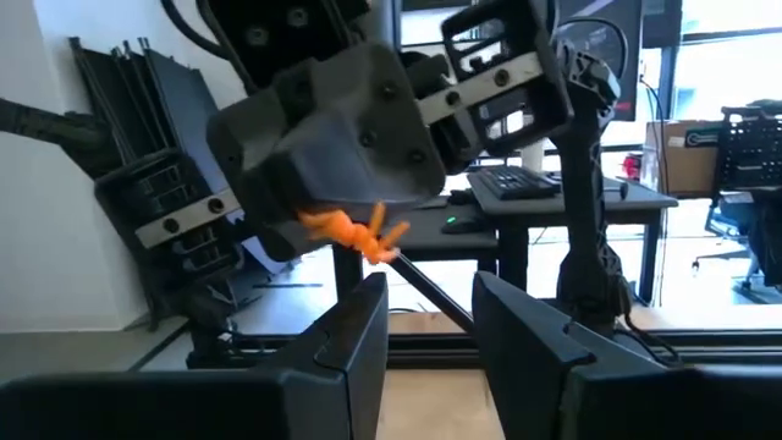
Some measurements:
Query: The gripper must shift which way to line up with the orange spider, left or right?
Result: Left.
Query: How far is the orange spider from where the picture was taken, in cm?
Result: 9.1cm.
